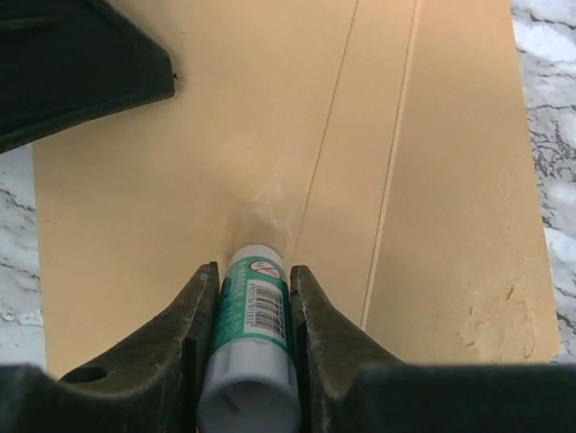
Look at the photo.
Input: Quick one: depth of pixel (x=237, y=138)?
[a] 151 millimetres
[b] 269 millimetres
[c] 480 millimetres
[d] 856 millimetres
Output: a
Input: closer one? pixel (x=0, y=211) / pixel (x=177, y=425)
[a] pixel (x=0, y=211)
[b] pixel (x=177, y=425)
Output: b
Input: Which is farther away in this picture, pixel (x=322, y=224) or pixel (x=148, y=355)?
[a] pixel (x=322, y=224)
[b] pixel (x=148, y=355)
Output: a
